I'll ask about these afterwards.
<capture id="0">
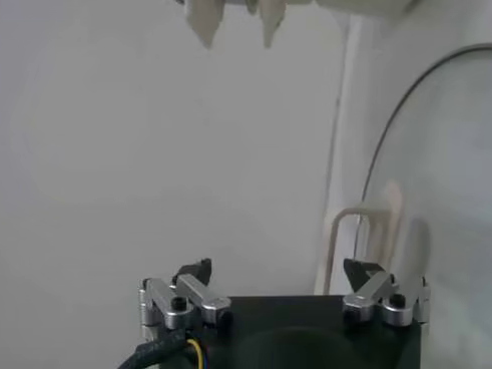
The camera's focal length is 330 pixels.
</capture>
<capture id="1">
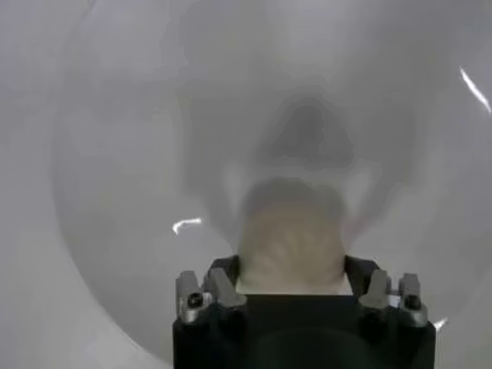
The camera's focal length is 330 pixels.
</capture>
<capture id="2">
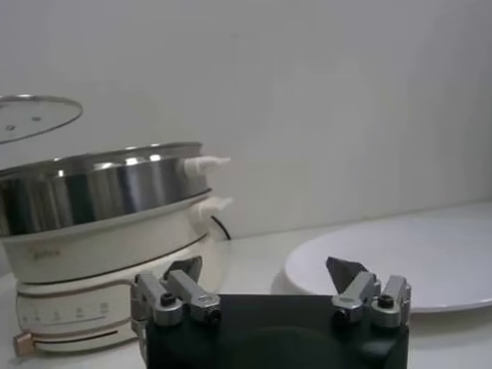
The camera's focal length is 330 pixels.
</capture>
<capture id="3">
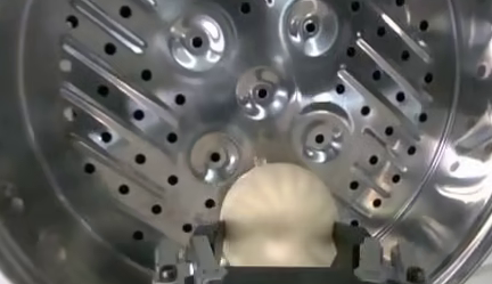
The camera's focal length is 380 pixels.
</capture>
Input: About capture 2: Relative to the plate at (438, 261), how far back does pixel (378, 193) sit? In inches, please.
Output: Something like 12.3 inches.
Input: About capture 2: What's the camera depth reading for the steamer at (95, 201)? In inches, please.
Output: Around 14.1 inches.
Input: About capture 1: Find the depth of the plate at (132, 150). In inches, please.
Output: I'd estimate 9.1 inches.
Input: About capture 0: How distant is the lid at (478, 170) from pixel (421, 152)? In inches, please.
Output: The distance is about 2.8 inches.
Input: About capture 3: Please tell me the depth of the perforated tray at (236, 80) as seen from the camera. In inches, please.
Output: That's 9.4 inches.
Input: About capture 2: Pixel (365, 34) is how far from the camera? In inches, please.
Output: About 27.6 inches.
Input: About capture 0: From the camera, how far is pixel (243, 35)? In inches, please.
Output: About 23.2 inches.
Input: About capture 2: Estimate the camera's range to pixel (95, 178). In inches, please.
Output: Close to 14.1 inches.
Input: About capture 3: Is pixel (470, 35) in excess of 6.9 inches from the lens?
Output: yes
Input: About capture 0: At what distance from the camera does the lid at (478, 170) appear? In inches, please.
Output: Its depth is about 7.1 inches.
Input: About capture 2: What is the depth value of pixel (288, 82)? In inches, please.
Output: Looks like 29.0 inches.
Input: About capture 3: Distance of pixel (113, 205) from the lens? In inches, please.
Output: Close to 9.7 inches.
